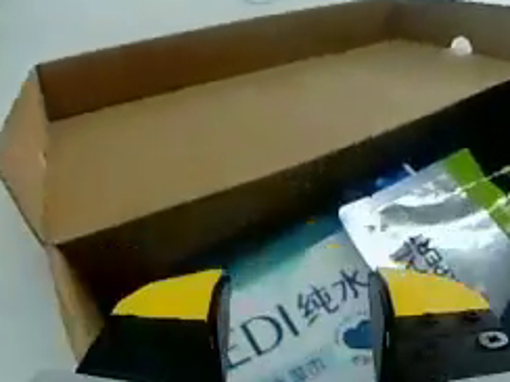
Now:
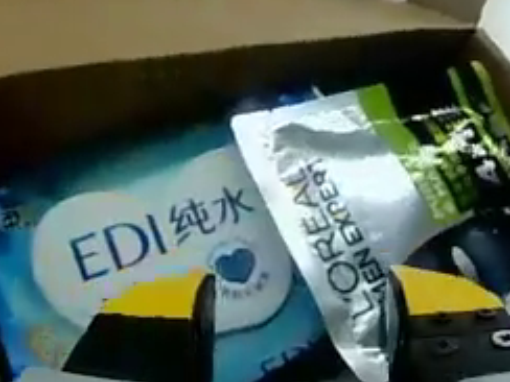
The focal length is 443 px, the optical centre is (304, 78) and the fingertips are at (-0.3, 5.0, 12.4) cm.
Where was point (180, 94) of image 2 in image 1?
[288, 197]
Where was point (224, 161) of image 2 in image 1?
[336, 247]
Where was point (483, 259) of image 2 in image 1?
out of view
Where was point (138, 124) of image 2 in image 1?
[256, 228]
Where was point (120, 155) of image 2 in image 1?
[244, 256]
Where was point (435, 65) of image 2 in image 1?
out of view
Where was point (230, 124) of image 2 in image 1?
[338, 214]
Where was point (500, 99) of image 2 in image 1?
out of view
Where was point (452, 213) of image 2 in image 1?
out of view
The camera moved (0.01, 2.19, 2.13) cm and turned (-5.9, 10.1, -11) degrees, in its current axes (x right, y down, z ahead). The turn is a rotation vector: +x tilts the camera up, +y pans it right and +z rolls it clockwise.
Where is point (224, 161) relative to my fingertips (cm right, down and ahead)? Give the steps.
Match in image 1: (336, 247)
Lens distortion: too large to triangulate
Estimated depth ≈ 17.8 cm
Right of the camera = (x - centre x) * depth / focal length = (224 - 304) * 17.8 / 443 = -3.2 cm
Down from the camera = (y - centre y) * depth / focal length = (161 - 78) * 17.8 / 443 = 3.3 cm
Offset = (right, down, depth) - fingertips = (-3.2, 3.3, 17.8) - (-0.3, 5.0, 12.4) = (-2.9, -1.7, 5.4) cm
Between the fingers? no
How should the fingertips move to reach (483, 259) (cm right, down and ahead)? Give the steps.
Match in image 1: out of view, so can't triangulate
Estimated depth ≈ 16.8 cm
Right of the camera ≈ 7.7 cm
Down from the camera ≈ 7.8 cm
Offset = (right, down, depth) - fingertips = (7.7, 7.8, 16.8) - (-0.3, 5.0, 12.4) = (8.0, 2.8, 4.4) cm
Between the fingers? no
